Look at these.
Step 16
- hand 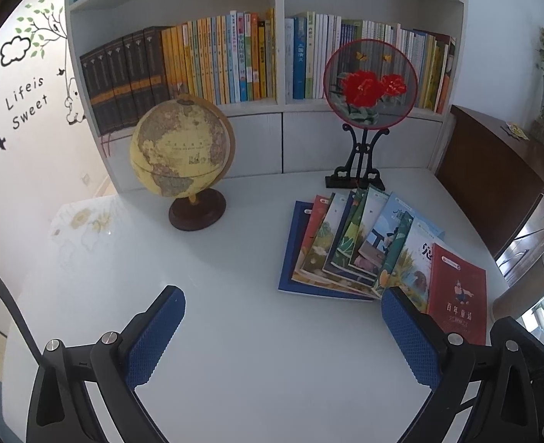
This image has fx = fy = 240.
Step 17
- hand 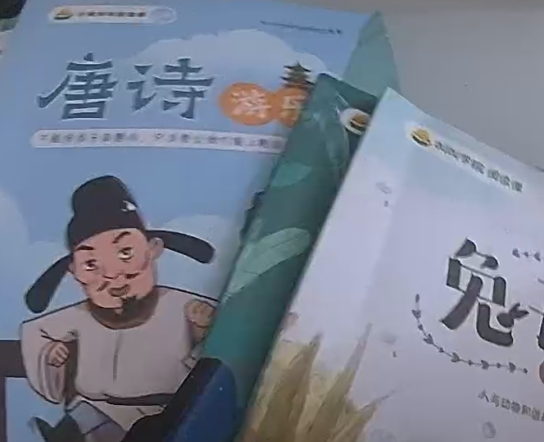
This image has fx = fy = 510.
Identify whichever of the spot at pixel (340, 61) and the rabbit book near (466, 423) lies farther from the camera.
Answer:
spot at pixel (340, 61)
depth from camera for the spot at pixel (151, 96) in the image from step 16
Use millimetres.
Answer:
429
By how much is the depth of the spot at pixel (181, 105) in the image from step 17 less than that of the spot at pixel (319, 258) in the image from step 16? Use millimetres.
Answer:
220
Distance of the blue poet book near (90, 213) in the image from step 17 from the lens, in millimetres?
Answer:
145
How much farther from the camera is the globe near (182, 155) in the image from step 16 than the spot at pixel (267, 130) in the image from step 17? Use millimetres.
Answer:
162
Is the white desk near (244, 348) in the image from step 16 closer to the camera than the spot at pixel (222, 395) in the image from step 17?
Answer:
no
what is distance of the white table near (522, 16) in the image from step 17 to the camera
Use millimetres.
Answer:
230
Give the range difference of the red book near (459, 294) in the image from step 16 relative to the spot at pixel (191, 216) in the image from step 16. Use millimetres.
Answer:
-163
